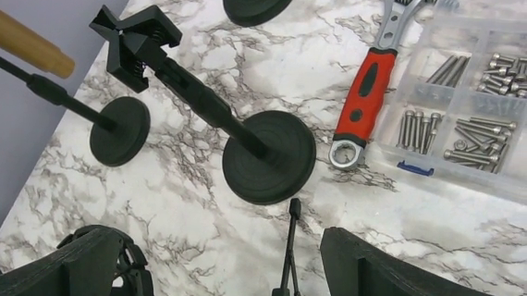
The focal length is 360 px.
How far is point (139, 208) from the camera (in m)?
0.49
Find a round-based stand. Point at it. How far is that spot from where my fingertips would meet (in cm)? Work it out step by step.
Where the fingertips would meet: at (218, 237), depth ≈ 14.9 cm
Round-based stand: at (273, 178), depth ≈ 38.8 cm
Forward = object depth - fingertip depth = 38.8 - 14.9 = 23.9 cm
Right of the fingertips ≈ 4.8 cm
Down from the fingertips ≈ -3.1 cm
Distance = sqrt(forward^2 + right^2 + down^2) = sqrt(23.9^2 + 4.8^2 + (-3.1)^2) = 24.6 cm
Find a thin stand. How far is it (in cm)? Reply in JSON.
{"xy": [269, 154], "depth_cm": 39.6}
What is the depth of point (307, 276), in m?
0.36
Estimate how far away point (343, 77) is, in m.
0.40
